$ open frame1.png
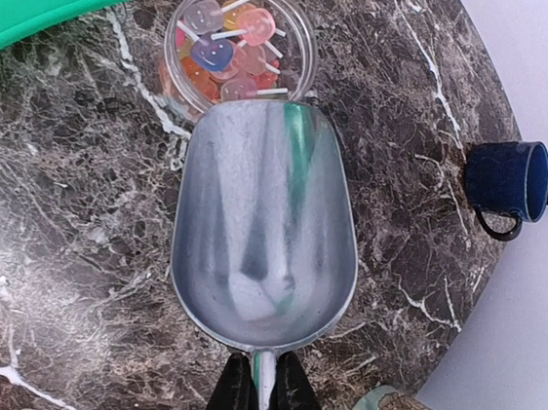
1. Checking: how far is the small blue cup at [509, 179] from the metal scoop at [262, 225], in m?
The distance is about 0.311 metres.
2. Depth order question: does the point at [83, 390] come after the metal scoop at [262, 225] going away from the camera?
yes
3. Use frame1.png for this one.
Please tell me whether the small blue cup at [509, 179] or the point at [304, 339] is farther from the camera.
It's the small blue cup at [509, 179].
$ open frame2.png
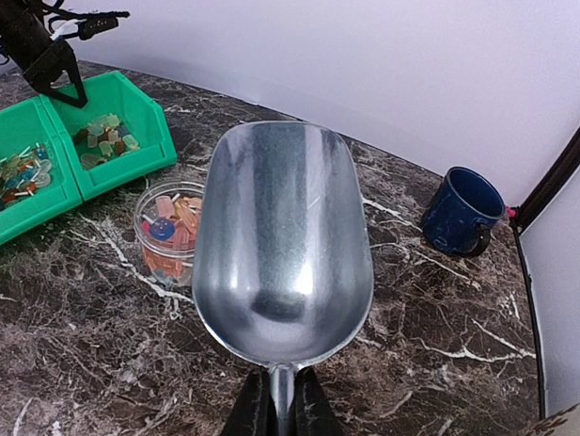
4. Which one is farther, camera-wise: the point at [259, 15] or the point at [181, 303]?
It would be the point at [259, 15].
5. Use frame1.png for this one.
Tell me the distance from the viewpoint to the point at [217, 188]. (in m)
It's about 0.109 metres away.
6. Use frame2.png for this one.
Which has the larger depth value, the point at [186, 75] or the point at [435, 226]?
The more distant is the point at [186, 75].
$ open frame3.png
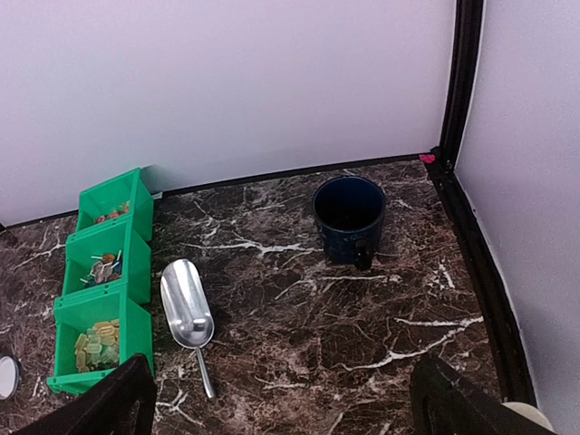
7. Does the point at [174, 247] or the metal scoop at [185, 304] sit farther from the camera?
The point at [174, 247] is deeper.
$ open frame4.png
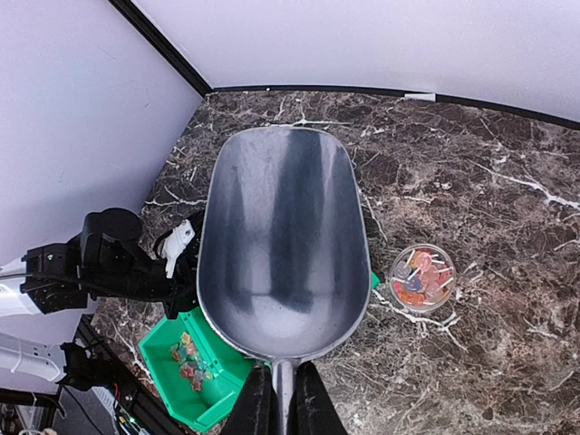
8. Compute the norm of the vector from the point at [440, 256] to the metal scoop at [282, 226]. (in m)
Best guess: 0.326 metres.
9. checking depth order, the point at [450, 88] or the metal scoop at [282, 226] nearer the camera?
The metal scoop at [282, 226], by the look of it.
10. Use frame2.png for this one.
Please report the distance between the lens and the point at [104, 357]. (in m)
Roughly 0.218 metres from the viewpoint.
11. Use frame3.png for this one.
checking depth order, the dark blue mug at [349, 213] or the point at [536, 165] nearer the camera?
The closer one is the point at [536, 165].
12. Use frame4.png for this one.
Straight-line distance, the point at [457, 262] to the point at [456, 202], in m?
I'd say 0.091 metres.
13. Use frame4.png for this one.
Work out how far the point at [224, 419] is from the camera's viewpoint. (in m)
I'd say 0.426 metres.
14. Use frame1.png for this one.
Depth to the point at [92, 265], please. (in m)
The depth is 0.191 metres.
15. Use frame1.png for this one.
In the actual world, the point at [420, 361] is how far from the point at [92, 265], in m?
I'd say 0.381 metres.
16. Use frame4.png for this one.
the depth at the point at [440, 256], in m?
The point at [440, 256] sits about 0.363 metres away.
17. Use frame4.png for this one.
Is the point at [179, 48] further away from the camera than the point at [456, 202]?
yes
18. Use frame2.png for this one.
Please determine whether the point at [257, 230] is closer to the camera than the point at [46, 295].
yes
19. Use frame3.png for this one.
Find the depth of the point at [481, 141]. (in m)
About 0.418 metres from the camera.
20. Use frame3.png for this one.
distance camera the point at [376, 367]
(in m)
0.317 metres or so.
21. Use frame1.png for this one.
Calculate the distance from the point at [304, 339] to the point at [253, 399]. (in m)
About 0.022 metres apart.
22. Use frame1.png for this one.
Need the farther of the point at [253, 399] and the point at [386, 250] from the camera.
The point at [386, 250] is farther.
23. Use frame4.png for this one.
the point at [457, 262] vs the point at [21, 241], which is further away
The more distant is the point at [21, 241].
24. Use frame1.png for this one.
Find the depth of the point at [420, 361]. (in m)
Somewhere near 0.362 metres.
